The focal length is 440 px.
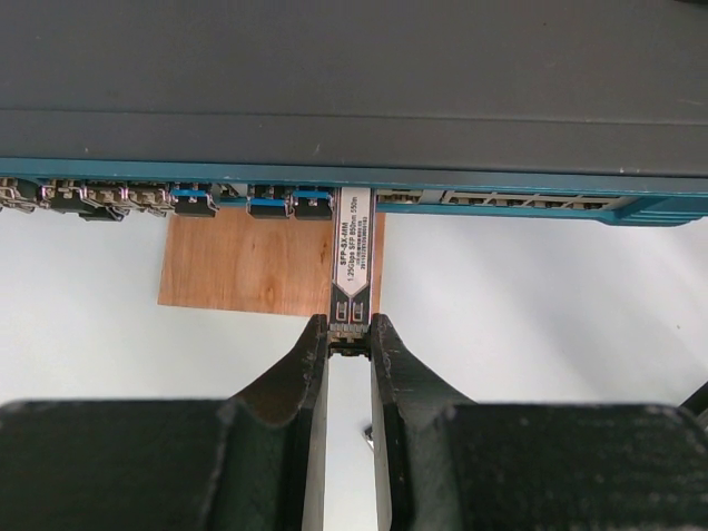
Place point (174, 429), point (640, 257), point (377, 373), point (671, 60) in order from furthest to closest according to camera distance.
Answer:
point (640, 257), point (671, 60), point (377, 373), point (174, 429)

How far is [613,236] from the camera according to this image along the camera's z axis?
43.4cm

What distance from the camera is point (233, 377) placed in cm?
42.8

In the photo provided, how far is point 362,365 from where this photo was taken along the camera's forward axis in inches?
16.70

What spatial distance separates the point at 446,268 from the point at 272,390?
37.1cm

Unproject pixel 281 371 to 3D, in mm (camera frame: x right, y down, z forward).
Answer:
(-16, 23, 93)

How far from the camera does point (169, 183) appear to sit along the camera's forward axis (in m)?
0.143

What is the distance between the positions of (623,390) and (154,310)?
0.471 meters

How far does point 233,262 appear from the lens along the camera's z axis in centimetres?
43.2

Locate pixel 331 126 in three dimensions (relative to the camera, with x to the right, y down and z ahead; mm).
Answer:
(-7, -42, 132)

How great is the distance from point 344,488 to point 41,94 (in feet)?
1.284

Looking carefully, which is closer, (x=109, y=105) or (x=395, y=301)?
(x=109, y=105)

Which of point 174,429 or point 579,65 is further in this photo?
point 579,65

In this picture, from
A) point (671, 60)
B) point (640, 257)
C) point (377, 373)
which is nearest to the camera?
point (377, 373)

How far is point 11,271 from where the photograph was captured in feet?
1.480

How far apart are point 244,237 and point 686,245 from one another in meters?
0.443

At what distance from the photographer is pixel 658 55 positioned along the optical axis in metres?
0.129

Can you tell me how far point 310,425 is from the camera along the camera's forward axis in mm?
63

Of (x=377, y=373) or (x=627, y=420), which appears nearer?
(x=627, y=420)

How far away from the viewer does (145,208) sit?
155 millimetres

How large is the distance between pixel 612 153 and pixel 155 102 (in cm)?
14.0

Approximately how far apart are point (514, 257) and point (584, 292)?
0.077 m

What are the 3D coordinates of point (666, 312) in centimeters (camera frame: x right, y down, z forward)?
(30.8, 4.6, 42.3)
